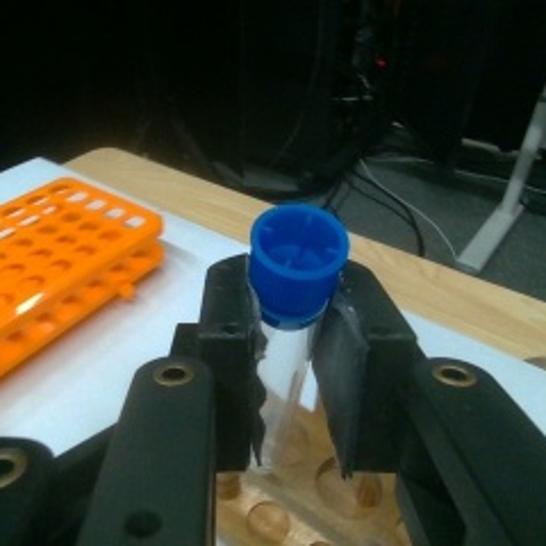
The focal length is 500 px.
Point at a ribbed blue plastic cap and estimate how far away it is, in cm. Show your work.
Location: (299, 235)
Endpoints: (294, 329), (302, 206)
Size in the image = √((302 − 294)² + (329 − 206)²) = 123 px
True size ≈ 2.0 cm
Distance = focal length × true size / size in the image = 500 × 2.0 / 123 = 8.1 cm
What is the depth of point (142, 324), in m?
0.354
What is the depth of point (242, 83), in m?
1.446
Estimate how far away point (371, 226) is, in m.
1.604
